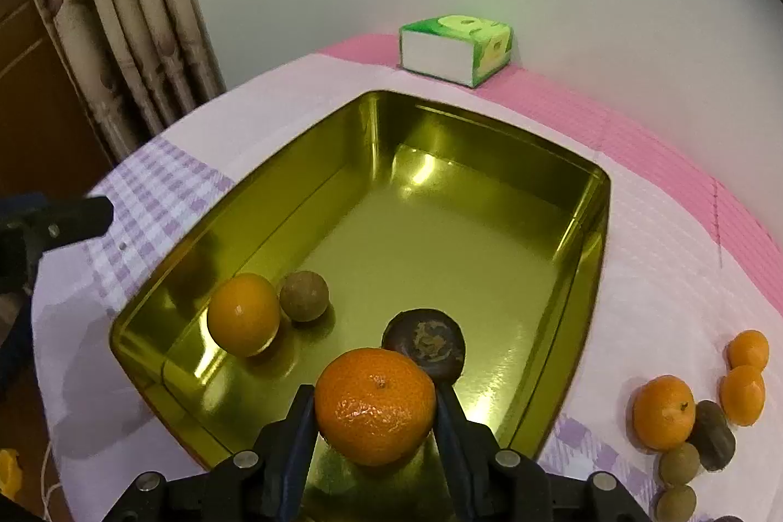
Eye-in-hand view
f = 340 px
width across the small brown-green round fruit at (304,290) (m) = 0.024
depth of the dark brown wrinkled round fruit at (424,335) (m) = 0.140
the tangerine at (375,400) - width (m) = 0.040
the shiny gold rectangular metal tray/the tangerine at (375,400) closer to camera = tangerine
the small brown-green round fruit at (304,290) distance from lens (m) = 0.158
